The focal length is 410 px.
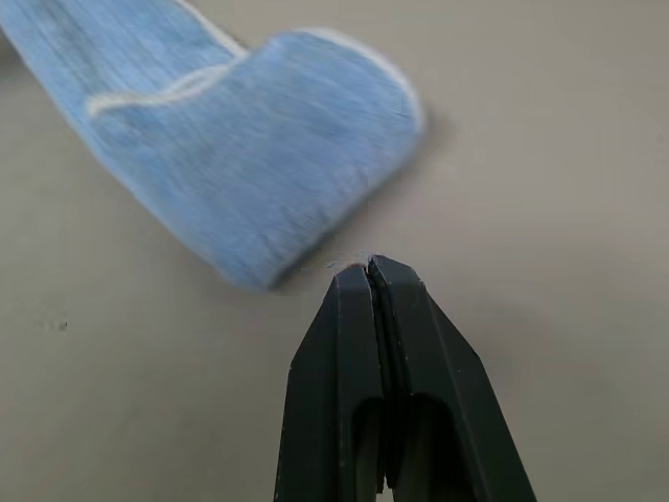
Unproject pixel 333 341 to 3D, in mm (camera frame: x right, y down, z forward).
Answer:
(1, 15, 69)

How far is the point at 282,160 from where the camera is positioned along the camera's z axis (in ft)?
0.497

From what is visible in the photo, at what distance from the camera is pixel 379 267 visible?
0.088 m

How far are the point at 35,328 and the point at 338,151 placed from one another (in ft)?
0.454

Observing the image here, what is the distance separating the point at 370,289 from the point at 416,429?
0.027 metres

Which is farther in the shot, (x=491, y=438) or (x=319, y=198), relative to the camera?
(x=319, y=198)

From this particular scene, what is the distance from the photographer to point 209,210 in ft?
0.480

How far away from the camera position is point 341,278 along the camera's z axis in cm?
8.4

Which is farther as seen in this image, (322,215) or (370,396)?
(322,215)

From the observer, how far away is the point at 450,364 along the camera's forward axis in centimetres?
6.3

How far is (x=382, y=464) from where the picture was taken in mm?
64

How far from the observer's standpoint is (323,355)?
67 mm

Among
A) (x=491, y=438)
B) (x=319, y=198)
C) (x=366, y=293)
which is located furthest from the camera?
(x=319, y=198)

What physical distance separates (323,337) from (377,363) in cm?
1.2

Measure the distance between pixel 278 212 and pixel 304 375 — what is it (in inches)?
3.48

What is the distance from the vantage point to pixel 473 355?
6.6cm

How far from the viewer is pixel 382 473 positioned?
65mm

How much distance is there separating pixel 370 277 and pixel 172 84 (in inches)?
5.47

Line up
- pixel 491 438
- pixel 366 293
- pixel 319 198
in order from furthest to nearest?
pixel 319 198
pixel 366 293
pixel 491 438

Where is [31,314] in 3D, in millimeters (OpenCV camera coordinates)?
(-120, 26, 165)

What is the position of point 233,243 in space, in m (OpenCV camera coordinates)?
(-0.033, -0.003, 0.142)

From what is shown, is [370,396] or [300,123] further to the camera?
[300,123]
